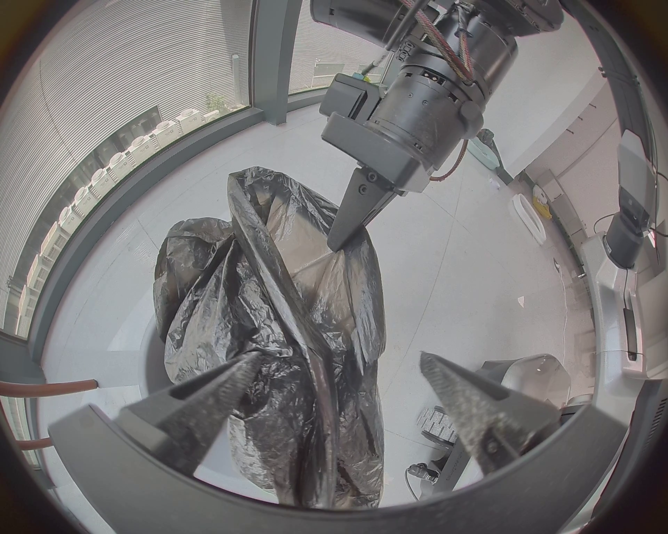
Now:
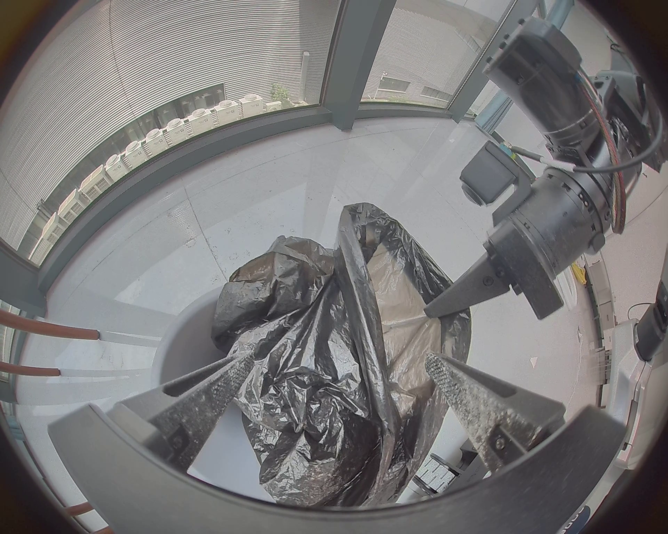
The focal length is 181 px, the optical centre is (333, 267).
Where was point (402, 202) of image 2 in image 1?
[346, 180]
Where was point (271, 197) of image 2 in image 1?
[219, 206]
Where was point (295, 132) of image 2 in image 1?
[231, 138]
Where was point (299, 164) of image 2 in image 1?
[240, 168]
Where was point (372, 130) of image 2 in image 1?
[307, 118]
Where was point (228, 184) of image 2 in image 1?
[176, 204]
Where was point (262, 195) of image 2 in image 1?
[211, 206]
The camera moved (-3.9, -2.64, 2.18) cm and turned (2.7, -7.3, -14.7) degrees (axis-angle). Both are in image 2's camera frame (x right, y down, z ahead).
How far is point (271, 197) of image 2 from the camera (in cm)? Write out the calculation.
Match in image 1: (219, 206)
Lens distortion: too large to triangulate
Depth by eye: about 46.8 cm
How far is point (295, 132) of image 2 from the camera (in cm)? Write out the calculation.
Match in image 1: (231, 138)
Lens distortion: too large to triangulate
Depth by eye: about 59.5 cm
